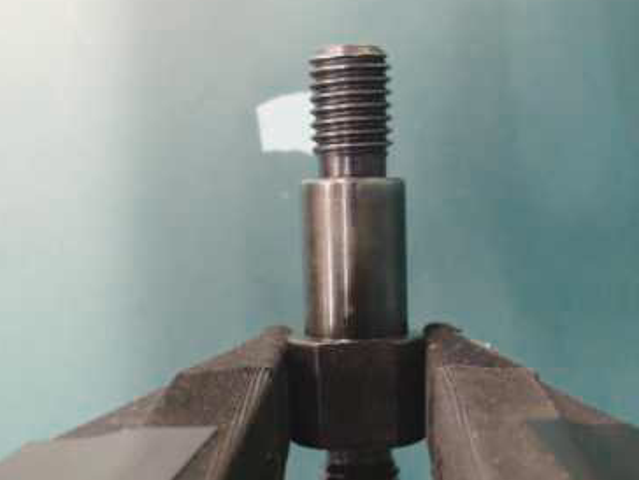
<question>From the viewpoint of this shot, is the shaft seen at (x=353, y=259) under 28 cm away? (Y/N)</question>
<answer>Y</answer>
<question>Estimate, in the real 3D scene, the distance from point (x=148, y=211) to the shaft seen at (x=353, y=259). Answer in centimetres. Roughly is fine.</question>
<answer>About 10 cm</answer>
<question>distance from camera to point (x=257, y=167), in centimetres? Roughly is fine.</question>
<answer>About 24 cm</answer>
<question>the depth at point (x=262, y=199), in centimetres? Roughly is fine.</question>
<answer>About 23 cm</answer>
<question>Depth comparison between point (x=343, y=115) and point (x=534, y=104): which is farther?</question>
<answer>Point (x=534, y=104)</answer>
<question>Between point (x=339, y=357) and point (x=534, y=104), how far is it, in centimetres? Roughly is fine.</question>
<answer>About 11 cm</answer>
<question>Let me check the distance from point (x=257, y=167) to point (x=343, y=115). Answer in centimetres. Roughly is fine.</question>
<answer>About 9 cm</answer>
